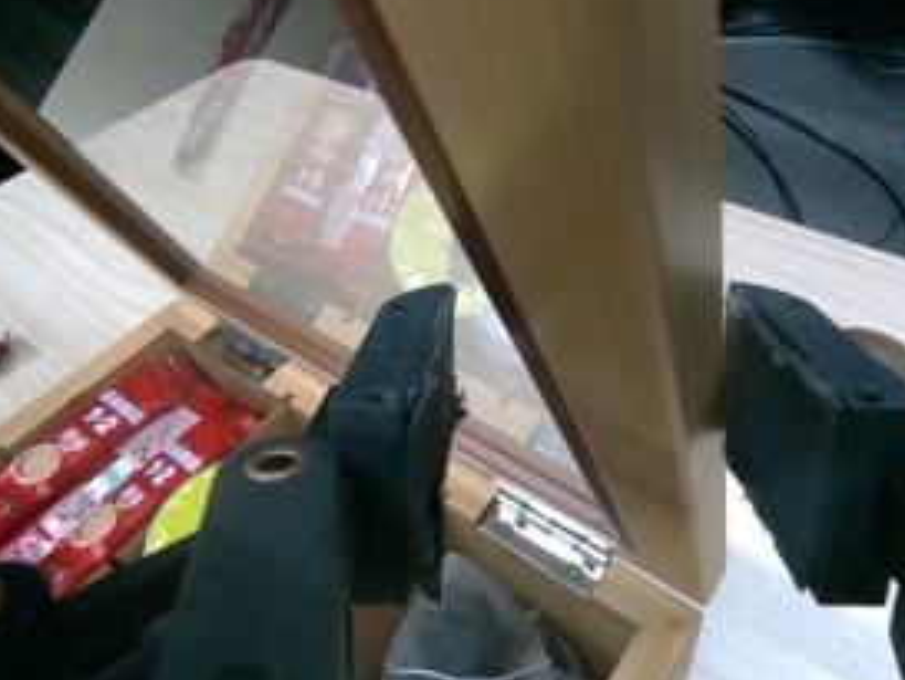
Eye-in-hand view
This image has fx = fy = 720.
Q: The hinge at (555, 542) — real length (meters)? A rough figure will do.
A: 0.04
